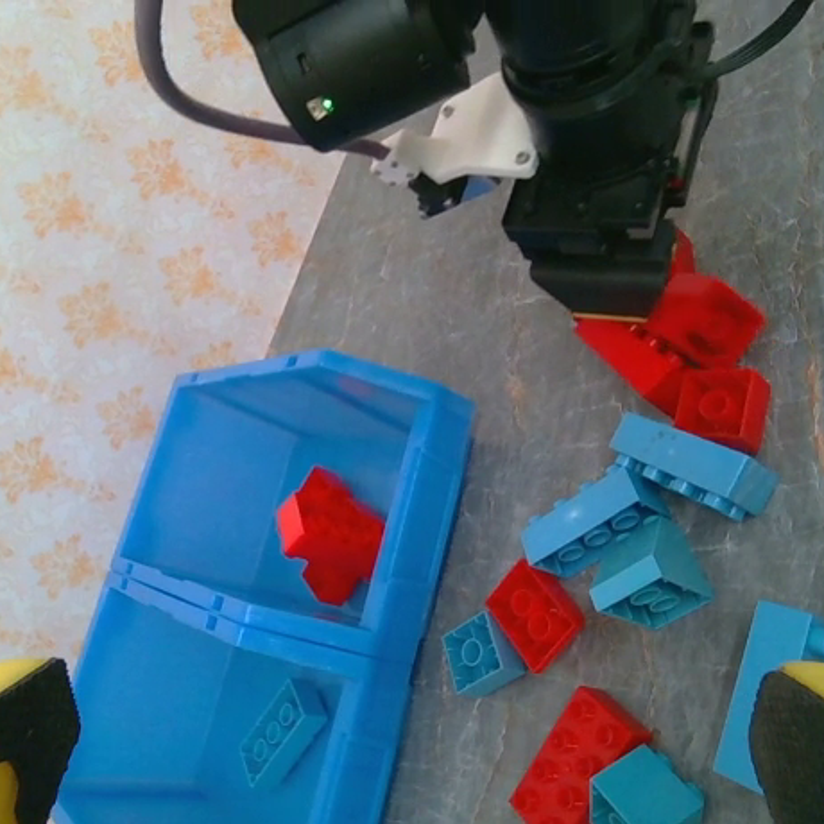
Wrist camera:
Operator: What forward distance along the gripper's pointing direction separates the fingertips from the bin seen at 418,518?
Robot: 0.258 metres
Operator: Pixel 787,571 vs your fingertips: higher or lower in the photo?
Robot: higher
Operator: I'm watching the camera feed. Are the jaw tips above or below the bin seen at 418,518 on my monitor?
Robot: below
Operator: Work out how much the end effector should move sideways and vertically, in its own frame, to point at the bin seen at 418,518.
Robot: right by 0.002 metres, down by 0.139 metres
